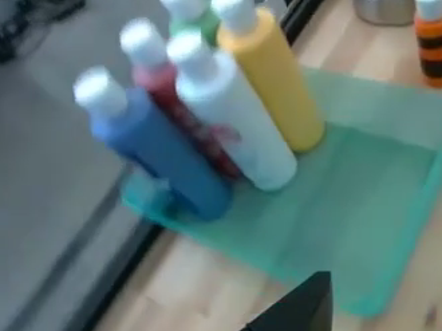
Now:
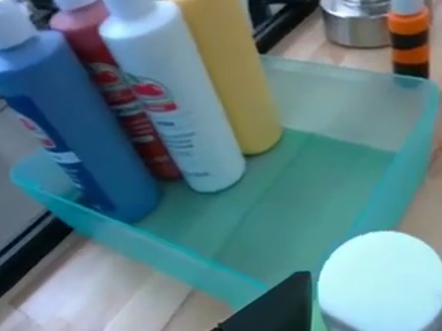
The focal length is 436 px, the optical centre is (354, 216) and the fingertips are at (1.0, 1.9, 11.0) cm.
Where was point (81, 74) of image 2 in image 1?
[163, 120]
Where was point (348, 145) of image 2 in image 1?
[383, 140]
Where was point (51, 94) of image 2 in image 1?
[146, 143]
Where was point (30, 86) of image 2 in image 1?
[131, 141]
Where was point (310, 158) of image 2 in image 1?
[351, 154]
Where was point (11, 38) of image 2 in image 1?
[115, 110]
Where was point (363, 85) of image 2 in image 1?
[393, 90]
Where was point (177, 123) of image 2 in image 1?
[243, 149]
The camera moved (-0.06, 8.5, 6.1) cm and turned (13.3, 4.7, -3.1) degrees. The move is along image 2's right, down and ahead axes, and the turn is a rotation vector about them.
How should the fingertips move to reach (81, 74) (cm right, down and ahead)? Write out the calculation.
Match in image 1: (163, 120)
Lens distortion: small
With the camera's turn undone = (163, 120) rotated by (-13.3, -4.7, 3.1) degrees = (127, 210)
Parallax in y = 210 - 74 = 136 px
Pixels from centre = 210 - 216 = -6 px
Depth = (focal length · move down - pixels from centre · move ahead) / parallax = (436 · 8.5 - (-6) · 6.1) / 136 = (3706 - (-36.6)) / 136 = 3742.6 / 136 = 27.5 cm
Right of the camera ≈ -17.5 cm
Down from the camera ≈ -9.1 cm
From the fingertips = (right, down, depth) - fingertips = (-17.5, -9.1, 27.5) - (1.0, 1.9, 11.0) = (-18.5, -11.0, 16.5) cm
Would the fingertips close on that exact spot? no
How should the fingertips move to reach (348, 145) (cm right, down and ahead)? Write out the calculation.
Match in image 1: (383, 140)
Lens distortion: small
With the camera's turn undone = (383, 140) rotated by (-13.3, -4.7, 3.1) degrees = (348, 243)
Parallax in y = 243 - 145 = 98 px
Pixels from centre = 243 - 216 = 27 px
Depth = (focal length · move down - pixels from centre · move ahead) / parallax = (436 · 8.5 - 27 · 6.1) / 98 = (3706 - 164.7) / 98 = 3541.3 / 98 = 36.1 cm
Right of the camera = (x - centre x) · depth / focal length = (348 - 354) · 36.1 / 436 = -0.5 cm
Down from the camera = (y - centre y) · depth / focal length = (145 - 216) · 36.1 / 436 = -5.9 cm
From the fingertips = (right, down, depth) - fingertips = (-0.5, -5.9, 36.1) - (1.0, 1.9, 11.0) = (-1.5, -7.8, 25.1) cm
Would the fingertips close on that exact spot? no
